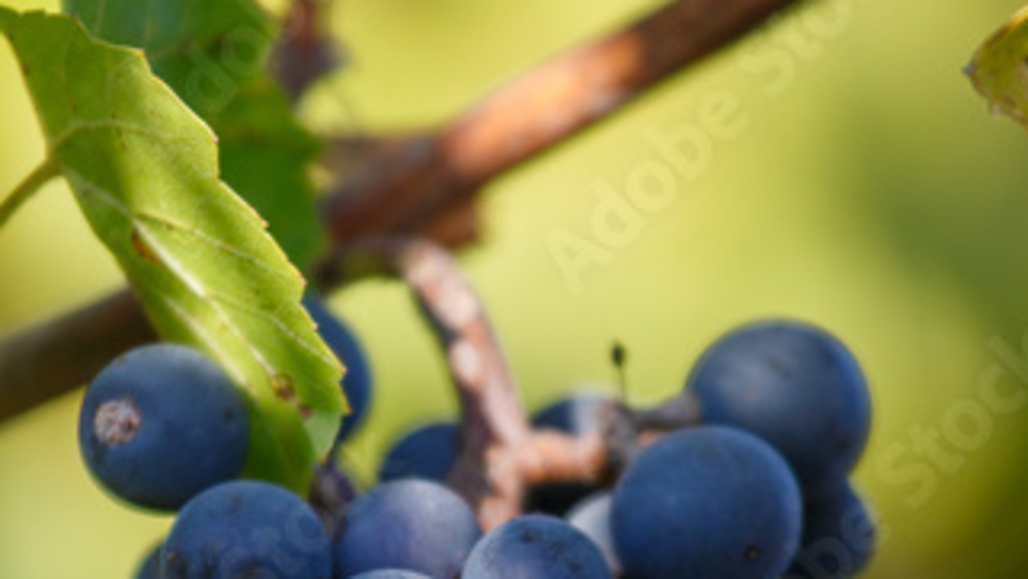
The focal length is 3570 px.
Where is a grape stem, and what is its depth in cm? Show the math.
Position in the image: (497, 391)
Edge pixels: (363, 244), (590, 484)
Apparent span = √((590 - 363)² + (484 - 244)²) = 330 px
Actual span ≈ 2.6 cm
Distance = focal length × actual span / apparent span = 3570 × 2.6 / 330 = 28.1 cm
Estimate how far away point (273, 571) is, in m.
0.258
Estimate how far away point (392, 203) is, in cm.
30.3
